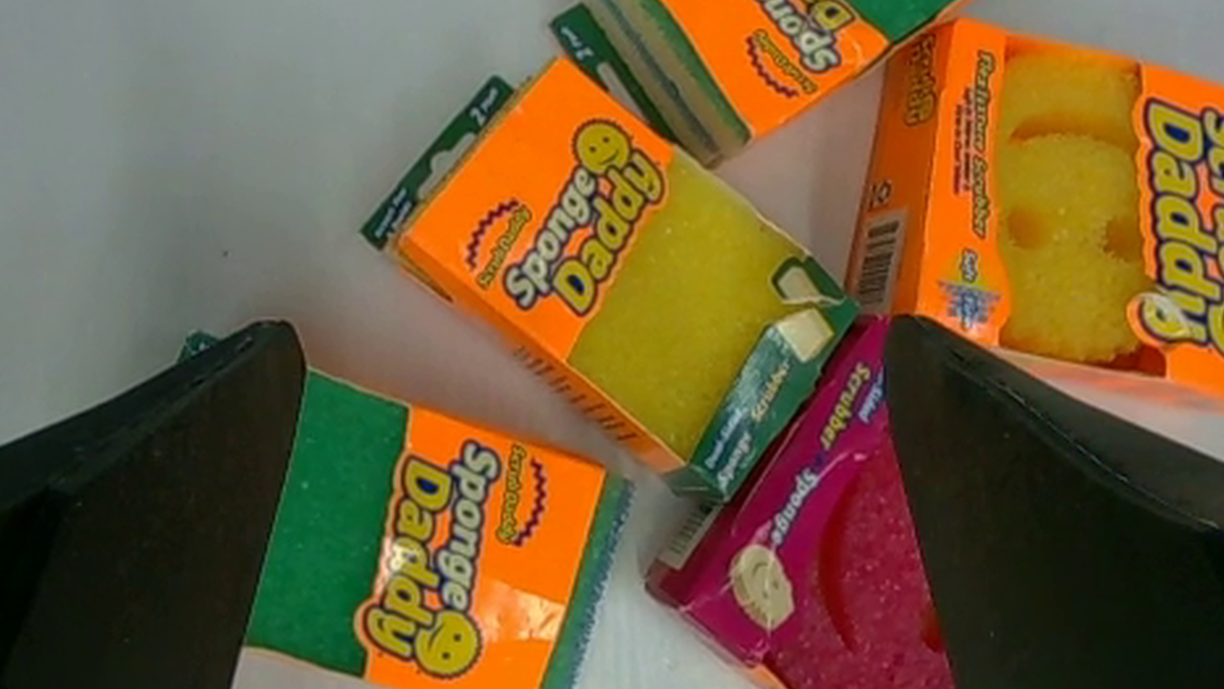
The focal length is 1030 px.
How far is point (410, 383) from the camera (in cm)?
31.5
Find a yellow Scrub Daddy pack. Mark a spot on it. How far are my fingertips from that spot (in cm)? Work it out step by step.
Where the fingertips would meet: pixel (588, 346), depth ~ 14.9 cm
Yellow Scrub Daddy pack: pixel (549, 213), depth ~ 28.4 cm
Ahead = object depth - fingertip depth = 28.4 - 14.9 = 13.5 cm
Right of the fingertips ~ -1.0 cm
Down from the fingertips ~ -1.9 cm
Total distance = sqrt(ahead**2 + right**2 + down**2) = sqrt(13.5**2 + (-1.0)**2 + (-1.9)**2) = 13.7 cm
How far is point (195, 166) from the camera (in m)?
0.316
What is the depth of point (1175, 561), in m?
0.074
